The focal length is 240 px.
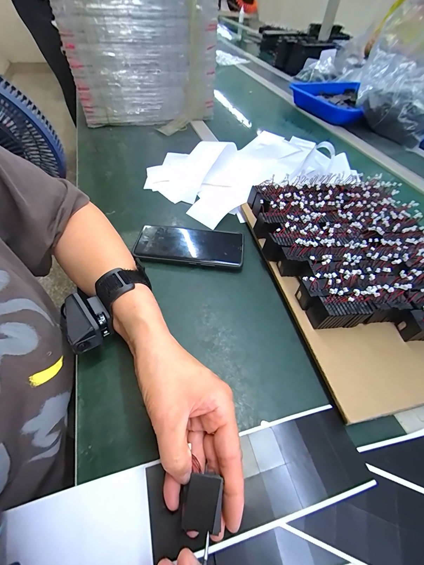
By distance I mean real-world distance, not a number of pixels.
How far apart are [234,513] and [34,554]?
0.504ft

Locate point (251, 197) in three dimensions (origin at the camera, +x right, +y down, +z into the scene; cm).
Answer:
(7.0, -15.2, 43.4)

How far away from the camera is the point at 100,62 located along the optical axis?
541 mm

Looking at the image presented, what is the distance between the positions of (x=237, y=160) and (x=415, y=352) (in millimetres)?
479

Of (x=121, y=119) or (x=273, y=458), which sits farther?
(x=121, y=119)

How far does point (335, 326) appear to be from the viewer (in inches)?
11.46

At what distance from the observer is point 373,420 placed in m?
0.247

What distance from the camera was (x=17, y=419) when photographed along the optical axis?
219 mm

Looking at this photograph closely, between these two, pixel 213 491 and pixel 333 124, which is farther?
pixel 333 124

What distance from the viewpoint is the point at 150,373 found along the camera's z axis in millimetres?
195

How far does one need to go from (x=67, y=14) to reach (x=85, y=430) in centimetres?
72.9

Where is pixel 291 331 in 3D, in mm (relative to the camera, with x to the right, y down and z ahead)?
(100, 61, 305)

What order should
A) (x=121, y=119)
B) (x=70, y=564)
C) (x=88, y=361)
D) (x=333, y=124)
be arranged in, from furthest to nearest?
(x=333, y=124) > (x=121, y=119) > (x=88, y=361) > (x=70, y=564)

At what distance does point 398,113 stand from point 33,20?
5.855ft

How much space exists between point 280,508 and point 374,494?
8.2 centimetres

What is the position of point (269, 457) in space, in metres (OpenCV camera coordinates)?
(0.051, 0.155, 0.217)

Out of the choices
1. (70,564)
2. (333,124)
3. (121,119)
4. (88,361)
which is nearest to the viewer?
(70,564)

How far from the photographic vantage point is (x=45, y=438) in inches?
9.45

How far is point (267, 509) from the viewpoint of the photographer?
19.4 centimetres

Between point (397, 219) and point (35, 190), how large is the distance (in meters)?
0.479

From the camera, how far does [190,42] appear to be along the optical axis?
0.565 meters

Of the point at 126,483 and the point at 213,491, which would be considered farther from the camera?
the point at 126,483

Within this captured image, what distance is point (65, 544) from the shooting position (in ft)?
0.599
